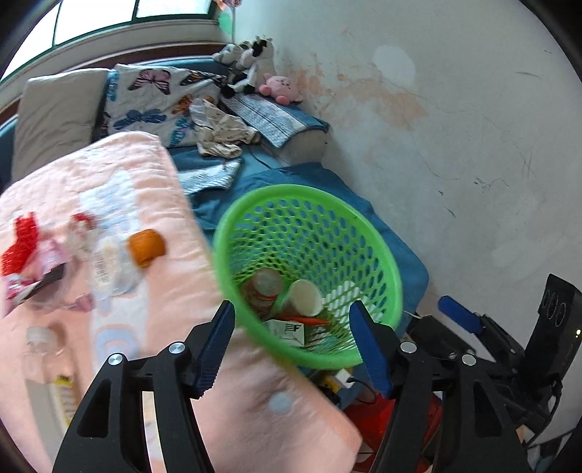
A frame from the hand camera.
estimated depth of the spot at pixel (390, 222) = 88.2 centimeters
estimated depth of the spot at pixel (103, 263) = 16.7 centimeters
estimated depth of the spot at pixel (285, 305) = 41.1 centimeters
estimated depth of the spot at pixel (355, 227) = 37.3 centimeters
